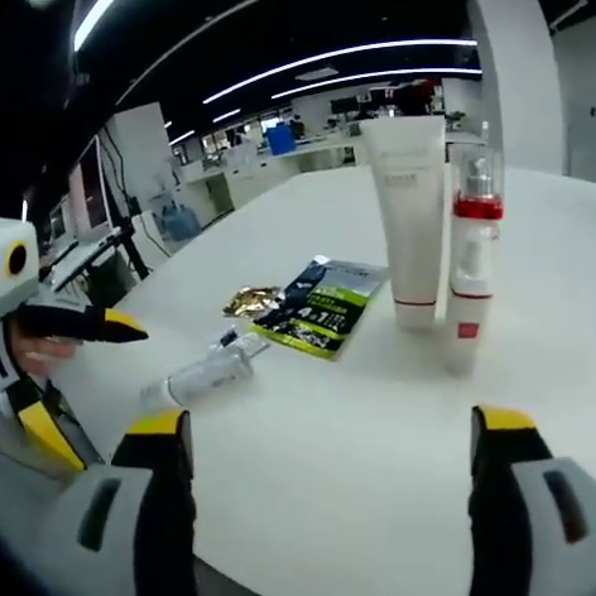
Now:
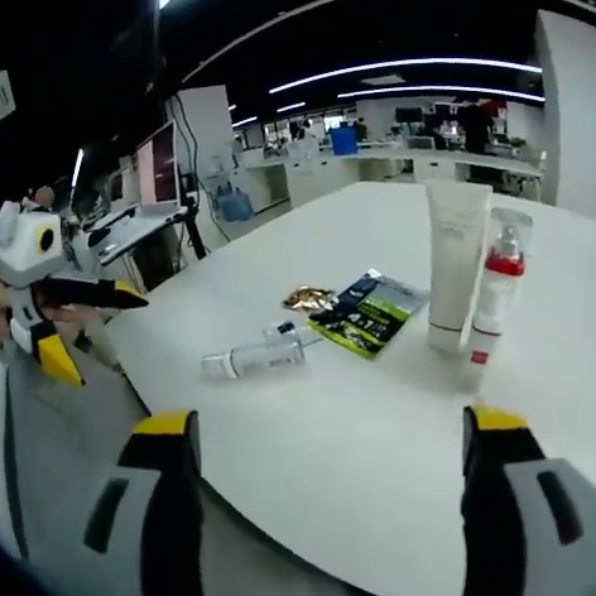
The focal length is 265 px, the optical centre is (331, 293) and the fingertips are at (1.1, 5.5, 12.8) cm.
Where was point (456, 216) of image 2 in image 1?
[404, 159]
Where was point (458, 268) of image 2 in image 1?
[417, 222]
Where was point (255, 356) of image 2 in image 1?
[196, 379]
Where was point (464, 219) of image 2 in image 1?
[414, 160]
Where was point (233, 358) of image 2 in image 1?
[172, 386]
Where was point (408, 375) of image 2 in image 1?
[379, 366]
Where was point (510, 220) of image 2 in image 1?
[474, 153]
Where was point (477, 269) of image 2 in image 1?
[442, 221]
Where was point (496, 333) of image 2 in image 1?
[485, 296]
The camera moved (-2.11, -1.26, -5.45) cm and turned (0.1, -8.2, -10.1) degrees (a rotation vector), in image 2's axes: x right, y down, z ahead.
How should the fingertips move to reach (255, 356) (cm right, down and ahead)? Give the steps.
Match in image 1: (196, 379)
Lens distortion: too large to triangulate
Depth by eye ≈ 28.2 cm
Right of the camera ≈ -8.4 cm
Down from the camera ≈ 7.0 cm
From the fingertips = (right, down, depth) − fingertips = (-8.4, 7.0, 28.2) − (1.1, 5.5, 12.8) = (-9.5, 1.5, 15.4) cm
If I closed now, would that point be between the fingertips? no
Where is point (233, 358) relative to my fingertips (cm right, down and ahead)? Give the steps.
Match in image 1: (172, 386)
Lens distortion: too large to triangulate
Depth by eye ≈ 27.9 cm
Right of the camera ≈ -11.0 cm
Down from the camera ≈ 7.3 cm
From the fingertips = (right, down, depth) − fingertips = (-11.0, 7.3, 27.9) − (1.1, 5.5, 12.8) = (-12.1, 1.8, 15.1) cm
If I closed now, would that point be between the fingertips? no
